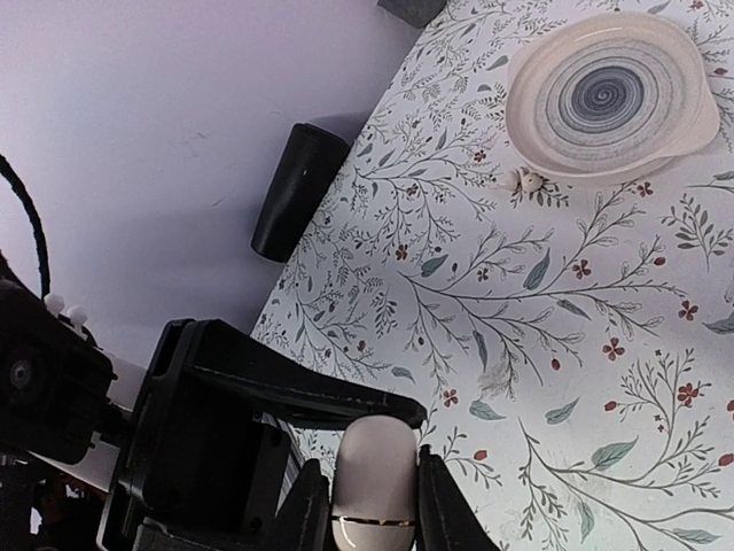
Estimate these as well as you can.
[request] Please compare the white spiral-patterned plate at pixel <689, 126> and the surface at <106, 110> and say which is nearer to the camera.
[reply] The white spiral-patterned plate at pixel <689, 126>
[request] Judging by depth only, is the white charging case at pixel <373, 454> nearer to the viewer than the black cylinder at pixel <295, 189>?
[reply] Yes
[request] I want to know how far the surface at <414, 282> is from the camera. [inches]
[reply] 14.7 in
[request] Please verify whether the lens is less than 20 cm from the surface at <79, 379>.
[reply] Yes
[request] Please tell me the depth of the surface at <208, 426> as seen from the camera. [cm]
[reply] 13.0 cm
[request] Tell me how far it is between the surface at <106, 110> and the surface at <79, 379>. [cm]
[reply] 54.0 cm
